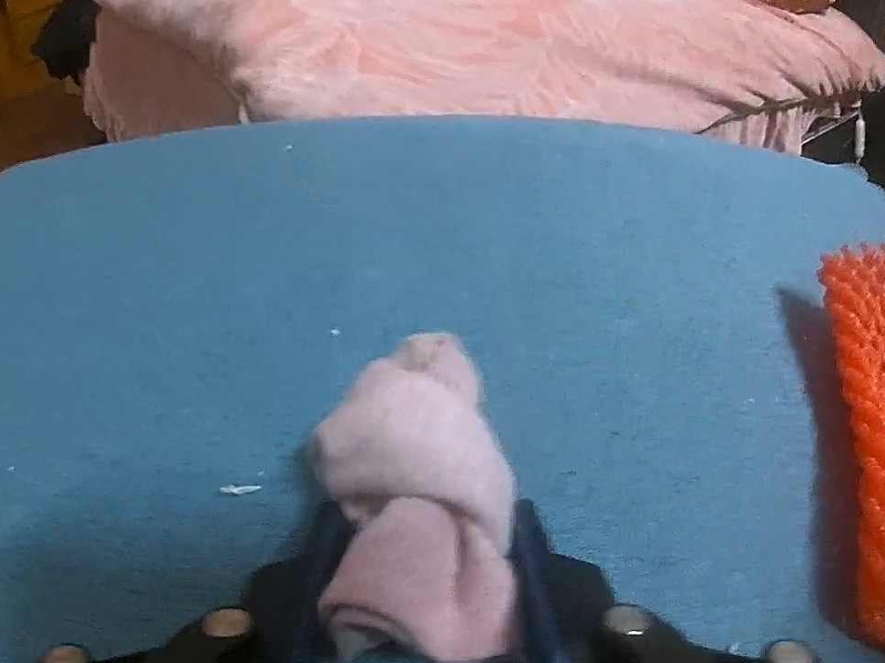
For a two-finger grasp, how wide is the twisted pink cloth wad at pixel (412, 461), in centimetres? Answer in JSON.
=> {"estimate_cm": 3.5}
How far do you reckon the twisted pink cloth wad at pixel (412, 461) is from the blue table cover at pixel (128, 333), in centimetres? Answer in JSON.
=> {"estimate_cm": 12.5}
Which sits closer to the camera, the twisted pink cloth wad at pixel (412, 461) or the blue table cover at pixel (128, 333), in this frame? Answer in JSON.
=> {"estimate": "twisted pink cloth wad"}
